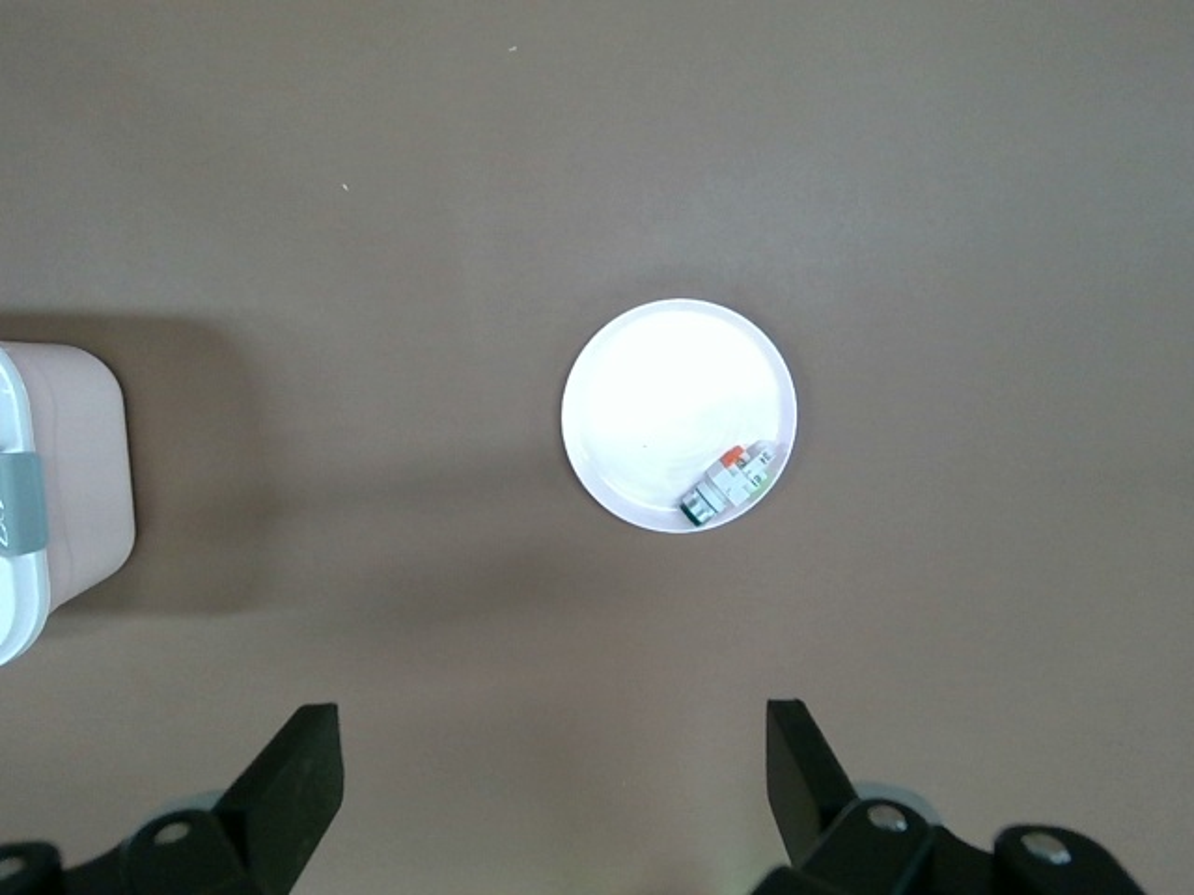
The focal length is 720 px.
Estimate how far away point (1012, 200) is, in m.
0.553
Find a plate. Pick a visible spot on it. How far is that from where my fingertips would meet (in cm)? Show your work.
Where the fingertips would meet: pixel (554, 713), depth ~ 16.4 cm
Plate: pixel (678, 383), depth ~ 57.5 cm
Forward = object depth - fingertip depth = 57.5 - 16.4 = 41.1 cm
Right of the fingertips ~ 7.2 cm
Down from the fingertips ~ -11.3 cm
Total distance = sqrt(forward**2 + right**2 + down**2) = sqrt(41.1**2 + 7.2**2 + (-11.3)**2) = 43.2 cm
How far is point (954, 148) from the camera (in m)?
0.549
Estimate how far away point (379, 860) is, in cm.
65.3
